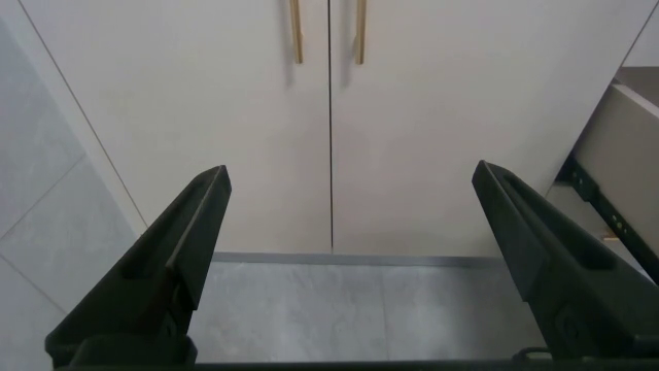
Measured from the camera, the closer of pixel column 250, row 58 and pixel column 490, row 251 is pixel column 250, row 58.
The distance from the camera to pixel column 404, row 343 comes out to 0.704 meters.
From the camera's viewpoint, the closer of pixel column 379, row 318 and the cupboard doors at column 206, row 103 is the cupboard doors at column 206, row 103.
Pixel column 106, row 191 appears at a camera distance of 0.623 meters.
The distance from the camera to pixel column 469, row 37 is 0.439 meters.
Taking depth into account, the cupboard doors at column 206, row 103 and pixel column 404, row 343 are 0.610 meters apart.
The distance from the camera to pixel column 566, row 191 is 0.609 meters.
